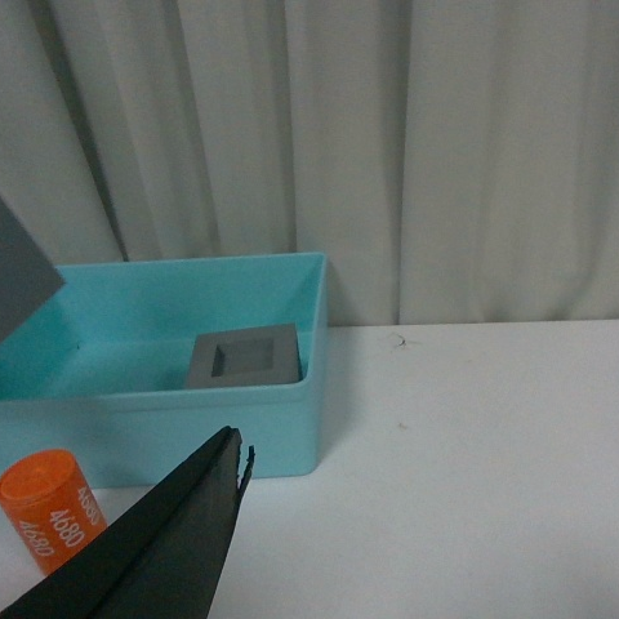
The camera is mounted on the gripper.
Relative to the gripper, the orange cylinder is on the left.
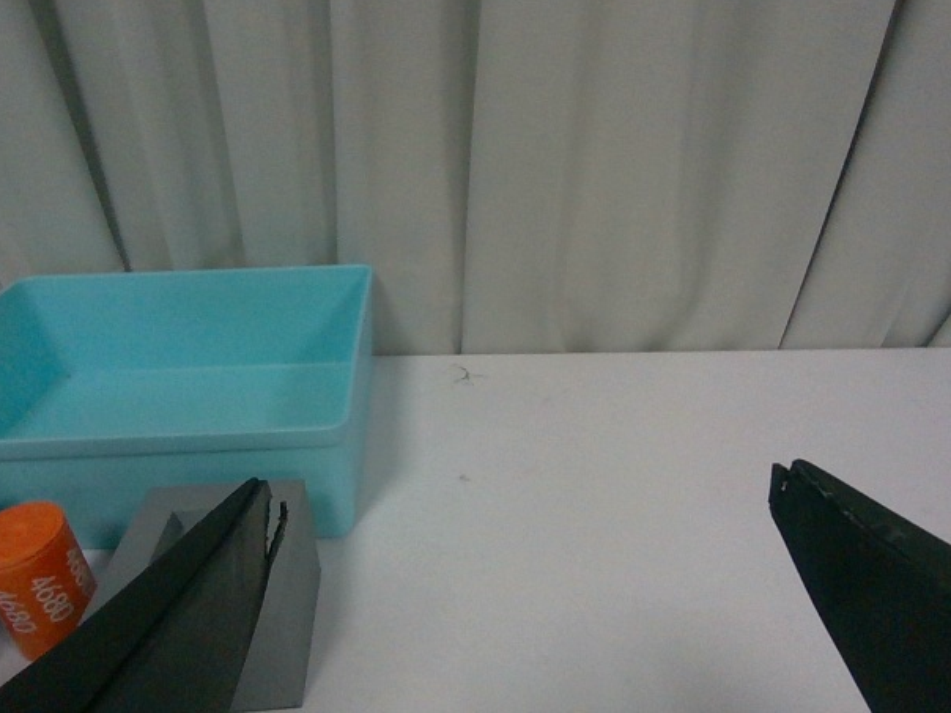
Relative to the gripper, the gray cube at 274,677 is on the left.
